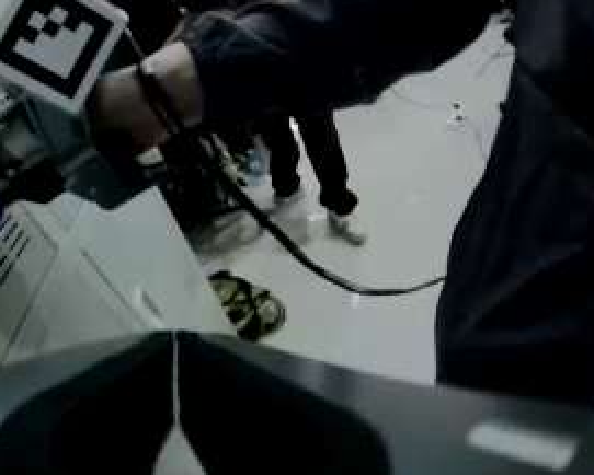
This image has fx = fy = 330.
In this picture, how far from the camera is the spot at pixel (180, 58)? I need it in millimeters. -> Estimated at 192 mm.
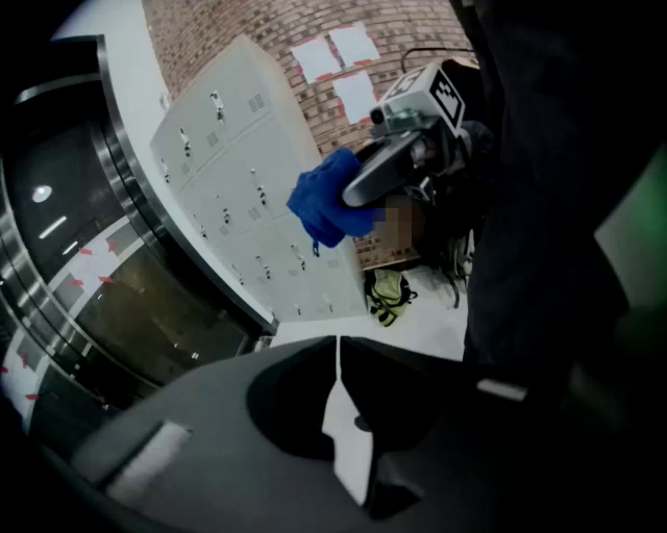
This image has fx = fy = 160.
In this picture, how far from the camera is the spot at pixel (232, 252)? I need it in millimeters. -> Estimated at 848 mm.
